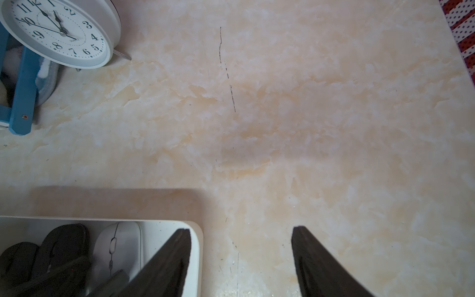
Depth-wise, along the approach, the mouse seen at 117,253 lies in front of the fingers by 5.9 cm.
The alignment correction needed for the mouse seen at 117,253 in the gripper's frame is 14.3 cm to the left and 10.4 cm down.
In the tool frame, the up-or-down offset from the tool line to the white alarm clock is 11.7 cm up.
